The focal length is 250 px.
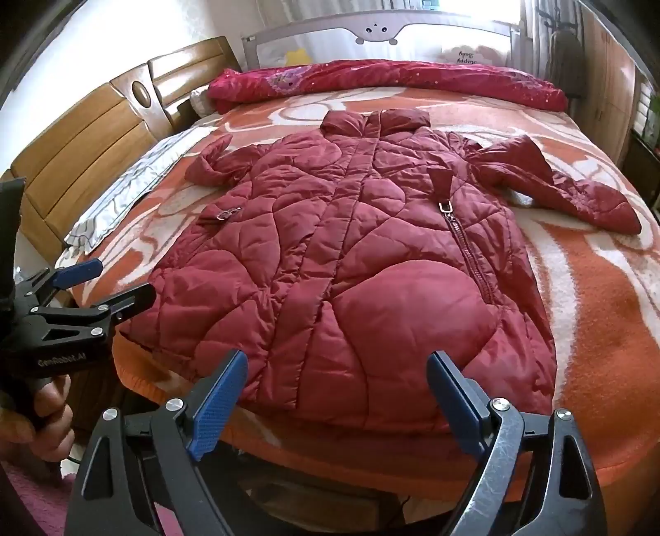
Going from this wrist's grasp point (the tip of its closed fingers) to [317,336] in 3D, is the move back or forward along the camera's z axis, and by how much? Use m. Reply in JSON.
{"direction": "forward", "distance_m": 0.076}

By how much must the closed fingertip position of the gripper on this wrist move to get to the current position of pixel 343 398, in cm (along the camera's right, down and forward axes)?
(0.5, 5.0, 4.7)

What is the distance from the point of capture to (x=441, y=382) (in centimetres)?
9.4

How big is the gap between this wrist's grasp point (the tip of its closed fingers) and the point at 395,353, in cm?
6.1

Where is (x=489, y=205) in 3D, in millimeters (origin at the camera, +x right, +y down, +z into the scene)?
(200, -99, 274)

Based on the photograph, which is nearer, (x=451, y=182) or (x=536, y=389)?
(x=536, y=389)

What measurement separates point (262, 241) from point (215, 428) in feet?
0.804

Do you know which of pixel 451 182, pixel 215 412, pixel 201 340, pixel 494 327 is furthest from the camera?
pixel 451 182

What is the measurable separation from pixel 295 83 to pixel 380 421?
126.2 centimetres

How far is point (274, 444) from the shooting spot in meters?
0.259

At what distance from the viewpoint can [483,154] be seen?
32.3 cm

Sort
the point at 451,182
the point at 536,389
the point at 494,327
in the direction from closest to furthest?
1. the point at 536,389
2. the point at 494,327
3. the point at 451,182

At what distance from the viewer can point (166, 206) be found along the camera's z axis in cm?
52.5

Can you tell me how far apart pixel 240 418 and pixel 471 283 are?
11.74 inches

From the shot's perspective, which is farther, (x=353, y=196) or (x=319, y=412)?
(x=353, y=196)

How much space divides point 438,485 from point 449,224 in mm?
300

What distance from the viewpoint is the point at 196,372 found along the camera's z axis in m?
0.222

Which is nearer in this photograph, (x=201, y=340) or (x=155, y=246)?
(x=201, y=340)

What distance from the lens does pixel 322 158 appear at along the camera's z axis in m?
0.411

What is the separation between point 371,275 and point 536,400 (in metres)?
0.181

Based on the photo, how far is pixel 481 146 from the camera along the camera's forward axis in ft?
1.286

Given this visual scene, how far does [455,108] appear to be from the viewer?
59.9 cm

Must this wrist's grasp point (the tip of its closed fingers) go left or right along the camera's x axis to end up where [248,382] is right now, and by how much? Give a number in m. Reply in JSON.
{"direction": "left", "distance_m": 0.077}

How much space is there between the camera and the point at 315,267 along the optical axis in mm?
258

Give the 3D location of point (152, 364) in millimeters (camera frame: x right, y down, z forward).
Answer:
(-283, 127, 303)

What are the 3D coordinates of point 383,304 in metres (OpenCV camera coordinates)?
(0.037, 0.018, 0.195)

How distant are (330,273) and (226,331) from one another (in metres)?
0.116
